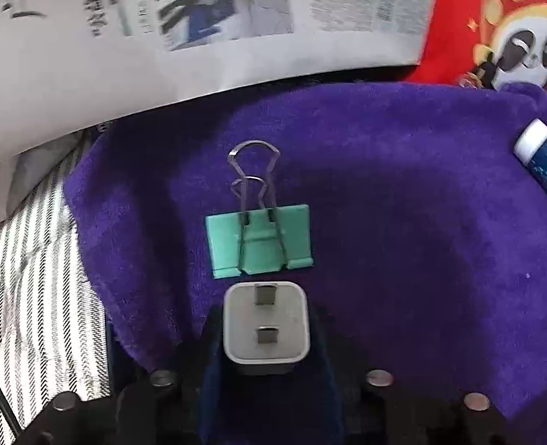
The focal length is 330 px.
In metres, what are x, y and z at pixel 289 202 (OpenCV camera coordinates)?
(0.008, -0.010, 0.155)

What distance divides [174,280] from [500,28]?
0.822ft

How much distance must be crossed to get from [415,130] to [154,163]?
149 millimetres

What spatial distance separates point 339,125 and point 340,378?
0.132 metres

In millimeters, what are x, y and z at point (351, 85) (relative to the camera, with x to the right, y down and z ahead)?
(43, -74, 165)

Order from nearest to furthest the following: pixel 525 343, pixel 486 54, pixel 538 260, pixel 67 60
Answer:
1. pixel 67 60
2. pixel 525 343
3. pixel 538 260
4. pixel 486 54

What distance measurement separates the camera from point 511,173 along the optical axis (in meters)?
0.182

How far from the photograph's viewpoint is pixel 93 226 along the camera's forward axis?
110 mm

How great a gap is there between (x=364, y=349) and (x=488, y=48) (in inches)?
8.32

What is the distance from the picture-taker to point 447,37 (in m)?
0.164

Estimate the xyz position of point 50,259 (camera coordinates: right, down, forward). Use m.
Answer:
(-0.116, 0.018, 0.142)

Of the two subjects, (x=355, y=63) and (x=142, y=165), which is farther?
(x=355, y=63)

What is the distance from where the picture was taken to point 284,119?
160 mm

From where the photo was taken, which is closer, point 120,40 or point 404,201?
point 120,40

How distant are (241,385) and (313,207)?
86mm

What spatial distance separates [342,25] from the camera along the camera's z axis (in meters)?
0.141

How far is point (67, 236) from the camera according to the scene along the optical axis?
5.89 inches

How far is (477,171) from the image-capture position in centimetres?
17.9

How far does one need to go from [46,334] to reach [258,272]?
105mm

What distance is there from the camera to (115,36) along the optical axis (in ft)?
0.305

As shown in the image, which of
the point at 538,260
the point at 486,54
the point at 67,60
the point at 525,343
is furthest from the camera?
the point at 486,54

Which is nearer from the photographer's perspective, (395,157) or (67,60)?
(67,60)

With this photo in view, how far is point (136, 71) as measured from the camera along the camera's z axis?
101mm
